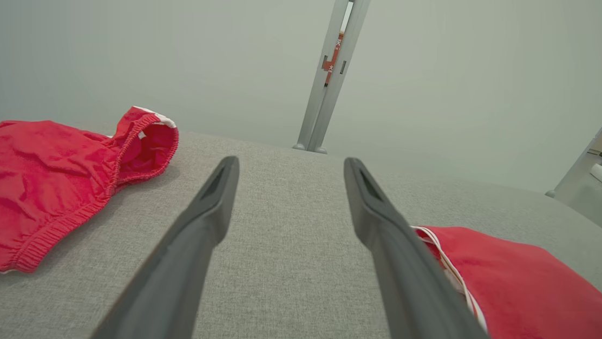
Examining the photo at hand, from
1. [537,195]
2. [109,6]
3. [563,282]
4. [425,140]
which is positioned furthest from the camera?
[425,140]

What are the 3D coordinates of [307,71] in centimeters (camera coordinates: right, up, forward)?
(1.7, 26.1, 68.9)

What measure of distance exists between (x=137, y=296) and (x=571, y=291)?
33.9 cm

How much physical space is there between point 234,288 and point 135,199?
0.146m

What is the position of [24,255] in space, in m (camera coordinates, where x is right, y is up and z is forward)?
(-0.199, -0.063, 0.174)

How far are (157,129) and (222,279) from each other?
0.182 metres

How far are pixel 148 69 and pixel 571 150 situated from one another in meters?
1.399

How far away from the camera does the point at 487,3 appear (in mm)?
653

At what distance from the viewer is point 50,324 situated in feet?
0.536

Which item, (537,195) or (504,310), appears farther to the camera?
(537,195)

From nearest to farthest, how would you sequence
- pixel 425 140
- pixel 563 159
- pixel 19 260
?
pixel 19 260 < pixel 425 140 < pixel 563 159

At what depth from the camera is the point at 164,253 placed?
0.207 feet

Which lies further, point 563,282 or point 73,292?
point 563,282

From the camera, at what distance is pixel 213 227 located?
0.078m

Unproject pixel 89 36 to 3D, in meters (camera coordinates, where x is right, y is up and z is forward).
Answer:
(-0.514, 0.322, 0.575)

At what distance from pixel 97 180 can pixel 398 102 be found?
0.742m

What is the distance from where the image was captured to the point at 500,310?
0.221 meters

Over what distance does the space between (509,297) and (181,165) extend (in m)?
0.362

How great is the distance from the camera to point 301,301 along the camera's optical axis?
227 millimetres

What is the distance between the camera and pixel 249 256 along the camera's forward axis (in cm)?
24.8

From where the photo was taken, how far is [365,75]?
715 mm

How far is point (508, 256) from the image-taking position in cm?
26.7

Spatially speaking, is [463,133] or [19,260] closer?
[19,260]
